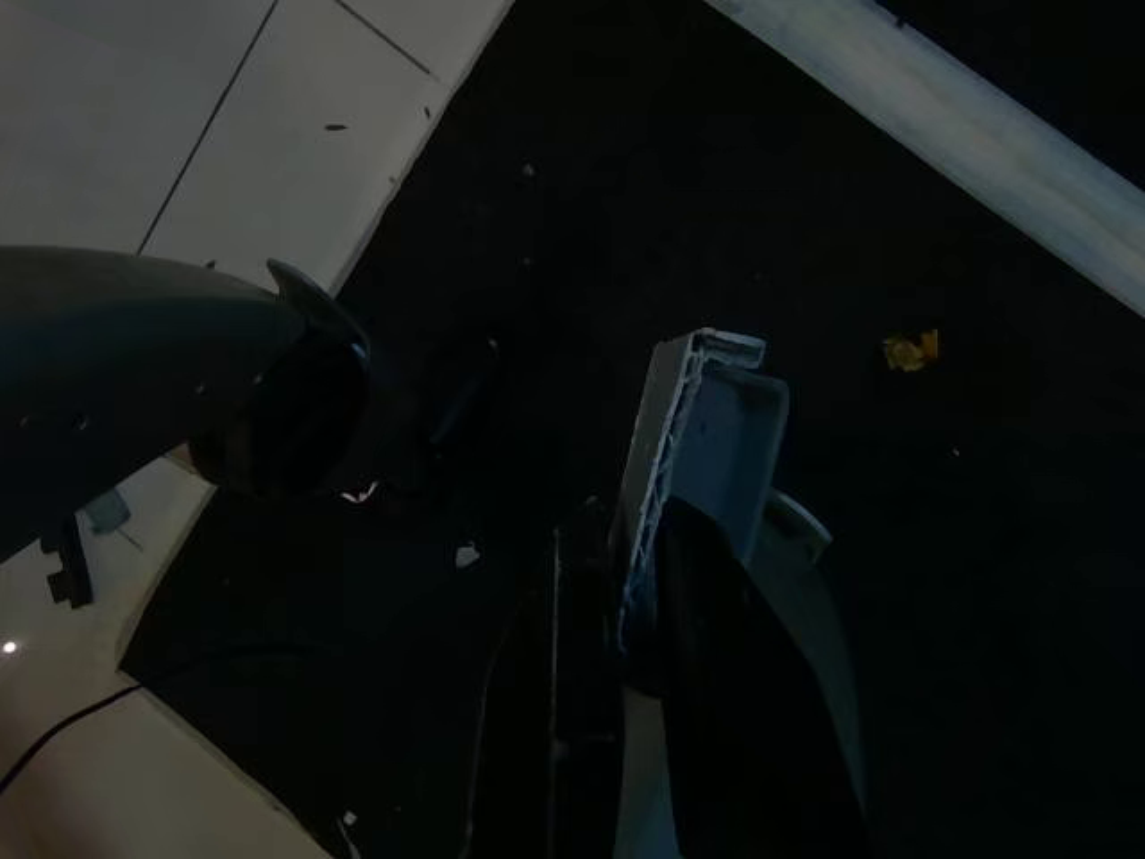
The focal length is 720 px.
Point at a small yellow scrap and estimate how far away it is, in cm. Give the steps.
Position in the image: (909, 351)
Endpoints: (885, 356), (940, 348)
Apparent size = sqrt((940 - 885)^2 + (356 - 348)^2) = 56 px
Real size ≈ 4.2 cm
Distance = focal length * real size / apparent size = 720 * 4.2 / 56 = 54.0 cm
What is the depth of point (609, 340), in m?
0.629
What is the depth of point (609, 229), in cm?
61.8
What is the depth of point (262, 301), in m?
0.277
